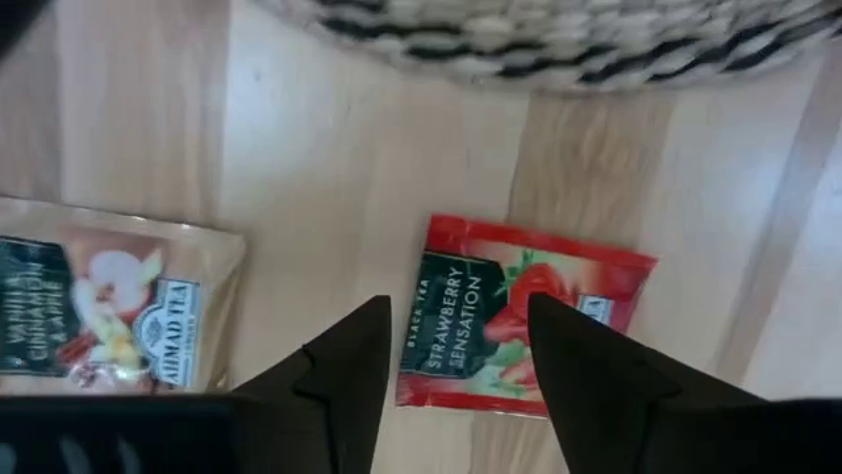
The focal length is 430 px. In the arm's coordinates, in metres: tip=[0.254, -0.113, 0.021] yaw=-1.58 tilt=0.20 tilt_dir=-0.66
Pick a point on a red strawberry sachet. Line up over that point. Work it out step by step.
Red strawberry sachet: at (492, 263)
Going straight down, the gripper lands at: (448, 290)
Gap right in the image ≈ 0.014 m
Gap up in the image ≈ 0.007 m
Image right, in the arm's axes = (cos(yaw), sin(yaw)) = (cos(-1.58), sin(-1.58)) = (-0.009, -1.000)
Image up, in the arm's axes = (-sin(yaw), cos(yaw)) = (1.000, -0.009)
Move = gap right × image right + gap up × image up = 0.014 × (-0.009, -1.000) + 0.007 × (1.000, -0.009) = (0.007, -0.014) m
Goal = tip + move = (0.254, -0.113) + (0.007, -0.014) = (0.261, -0.127) m
Distance to move = √(0.007² + (-0.014)²) = 0.016 m
Lined up before the move (within 0.02 m)? 0.016 < 0.02, so yes
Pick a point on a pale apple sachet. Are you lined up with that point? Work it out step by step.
Pale apple sachet: at (119, 282)
Going straight down, the gripper lands at: (448, 290)
Gap right in the image ≈ -0.095 m
Gap up in the image ≈ 0.005 m
Image right, in the arm's axes = (cos(yaw), sin(yaw)) = (cos(-1.58), sin(-1.58)) = (-0.009, -1.000)
Image up, in the arm's axes = (-sin(yaw), cos(yaw)) = (1.000, -0.009)
Move = gap right × image right + gap up × image up = -0.095 × (-0.009, -1.000) + 0.005 × (1.000, -0.009) = (0.006, 0.095) m
Goal = tip + move = (0.254, -0.113) + (0.006, 0.095) = (0.260, -0.018) m
Distance to move = √(0.006² + 0.095²) = 0.095 m
Lined up (within 0.02 m)? 0.095 ≥ 0.02, so no
